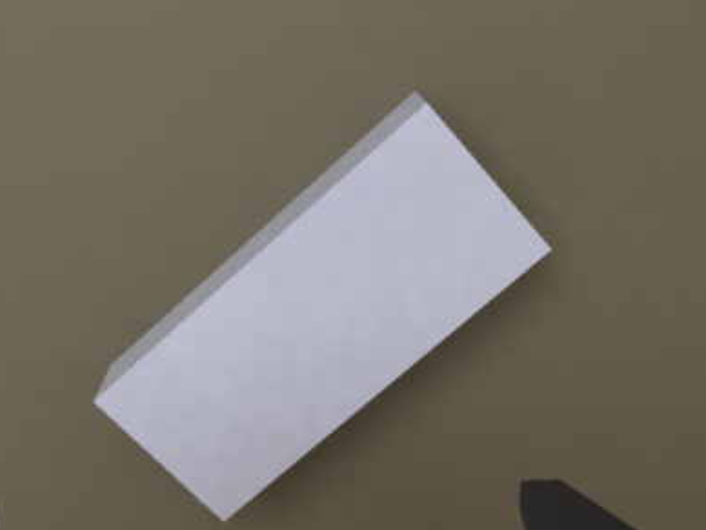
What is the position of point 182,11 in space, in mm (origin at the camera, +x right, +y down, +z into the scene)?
(-35, -52, 212)

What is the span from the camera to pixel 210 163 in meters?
0.220

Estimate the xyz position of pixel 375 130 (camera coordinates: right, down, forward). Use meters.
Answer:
(0.005, -0.029, 0.216)

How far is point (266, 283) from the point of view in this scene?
0.206m

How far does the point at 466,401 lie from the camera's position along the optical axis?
239 millimetres

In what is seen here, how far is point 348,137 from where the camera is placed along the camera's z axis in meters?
0.220

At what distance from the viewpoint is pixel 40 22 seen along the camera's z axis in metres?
0.211

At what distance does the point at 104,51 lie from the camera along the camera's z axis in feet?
0.699

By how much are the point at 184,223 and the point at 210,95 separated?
0.029m

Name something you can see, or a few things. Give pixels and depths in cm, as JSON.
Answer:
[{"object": "block", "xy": [321, 310], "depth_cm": 20.8}]

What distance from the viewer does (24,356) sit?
0.756 ft

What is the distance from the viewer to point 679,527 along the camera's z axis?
0.251 metres
